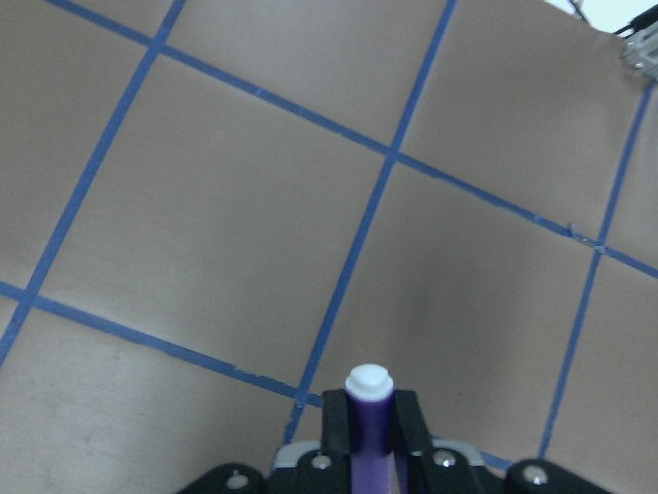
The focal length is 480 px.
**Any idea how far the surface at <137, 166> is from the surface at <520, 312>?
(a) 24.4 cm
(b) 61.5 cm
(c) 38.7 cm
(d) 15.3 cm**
c

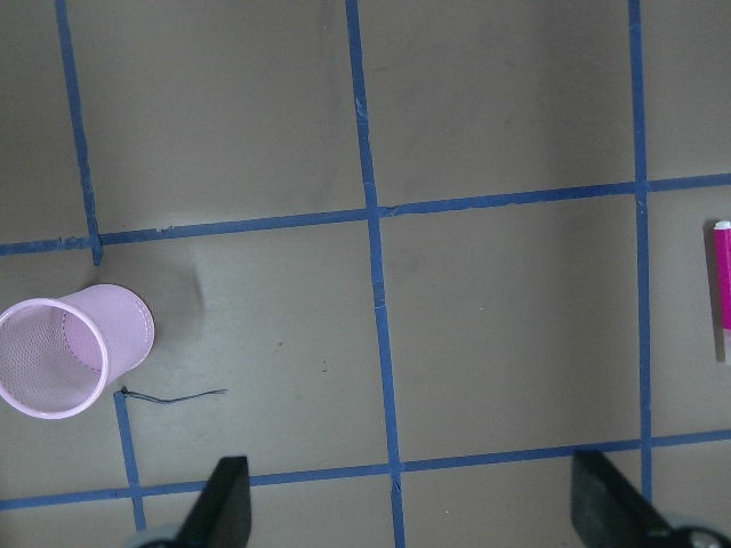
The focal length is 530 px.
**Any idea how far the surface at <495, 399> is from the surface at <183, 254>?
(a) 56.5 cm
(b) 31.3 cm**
b

